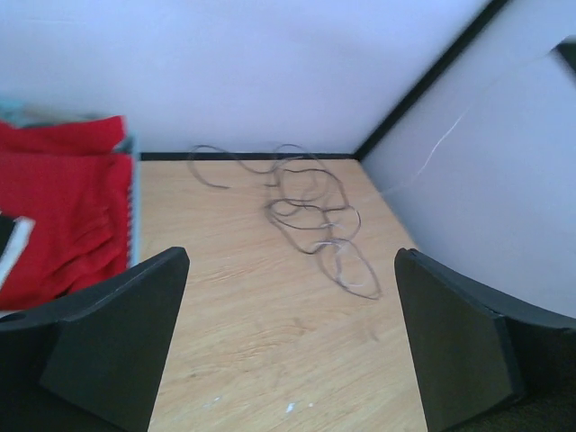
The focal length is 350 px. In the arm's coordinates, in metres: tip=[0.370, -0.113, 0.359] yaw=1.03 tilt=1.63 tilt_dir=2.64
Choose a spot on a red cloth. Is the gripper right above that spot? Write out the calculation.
Red cloth: pixel (75, 195)
Spot straight below the gripper: (123, 431)
Offset right in the picture ≈ -0.145 m
Offset up in the picture ≈ 0.238 m
Picture right, in the arm's axes = (cos(yaw), sin(yaw)) = (cos(1.03), sin(1.03)) = (0.515, 0.857)
Picture up, in the arm's axes = (-sin(yaw), cos(yaw)) = (-0.857, 0.515)
Move = offset right · picture right + offset up · picture up = -0.145 · (0.515, 0.857) + 0.238 · (-0.857, 0.515) = (-0.279, -0.002) m
New position = tip + move = (0.370, -0.113) + (-0.279, -0.002) = (0.091, -0.115) m
Distance to move = √((-0.279)² + (-0.002)²) = 0.279 m
Lined up (within 0.02 m)? 0.279 ≥ 0.02, so no
